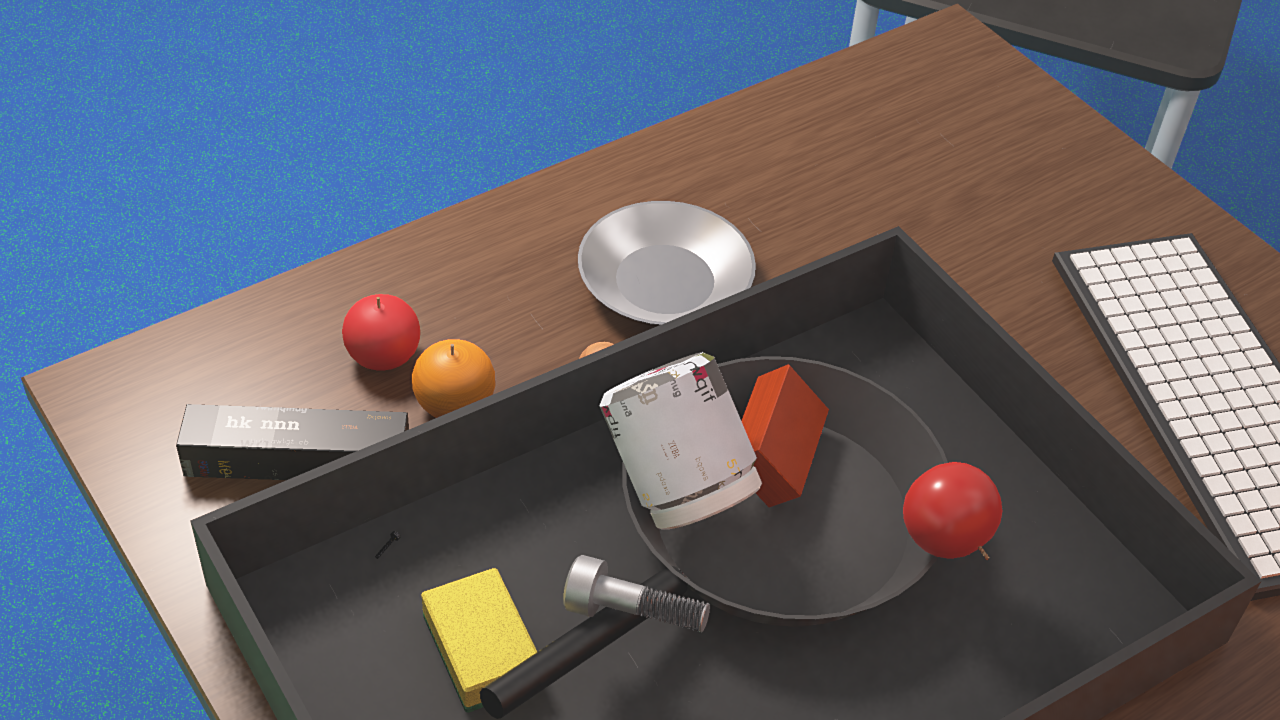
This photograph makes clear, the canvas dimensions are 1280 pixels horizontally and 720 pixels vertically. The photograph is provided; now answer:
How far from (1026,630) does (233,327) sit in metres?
0.657

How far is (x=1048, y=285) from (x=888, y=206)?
0.516ft

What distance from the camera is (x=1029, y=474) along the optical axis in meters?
1.277

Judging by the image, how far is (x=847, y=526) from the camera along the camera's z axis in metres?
1.230

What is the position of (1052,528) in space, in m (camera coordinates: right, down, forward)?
(0.306, 0.125, 1.243)

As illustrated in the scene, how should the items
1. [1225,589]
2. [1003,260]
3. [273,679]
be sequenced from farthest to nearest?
[1003,260]
[1225,589]
[273,679]

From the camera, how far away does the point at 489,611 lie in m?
1.135

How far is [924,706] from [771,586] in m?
0.136

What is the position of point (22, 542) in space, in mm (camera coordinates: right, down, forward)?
(-708, 209, 1923)

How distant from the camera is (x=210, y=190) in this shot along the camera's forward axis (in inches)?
92.11

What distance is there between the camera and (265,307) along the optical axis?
136.0cm

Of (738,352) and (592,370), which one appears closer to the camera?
(592,370)

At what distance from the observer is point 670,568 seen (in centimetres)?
114.6

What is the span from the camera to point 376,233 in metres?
2.298

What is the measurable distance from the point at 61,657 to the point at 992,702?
1.109 m

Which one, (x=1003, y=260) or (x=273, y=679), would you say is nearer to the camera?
(x=273, y=679)

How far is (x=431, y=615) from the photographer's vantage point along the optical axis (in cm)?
113.2

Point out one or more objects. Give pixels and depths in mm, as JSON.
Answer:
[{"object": "block", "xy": [783, 433], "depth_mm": 1223}, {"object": "box", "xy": [275, 439], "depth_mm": 1219}]
